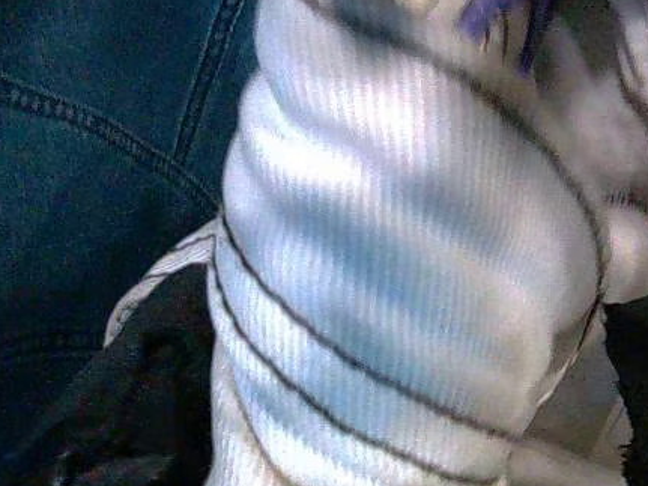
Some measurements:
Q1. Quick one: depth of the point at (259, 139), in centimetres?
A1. Around 6.4 cm.

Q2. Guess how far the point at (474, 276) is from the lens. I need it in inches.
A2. Its depth is about 2.4 in.

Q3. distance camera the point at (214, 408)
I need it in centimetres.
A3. It's 6.6 cm away.

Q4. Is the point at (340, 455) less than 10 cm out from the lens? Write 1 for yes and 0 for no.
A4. 1

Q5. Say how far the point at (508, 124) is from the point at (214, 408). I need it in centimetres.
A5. Best guess: 4.3 cm.

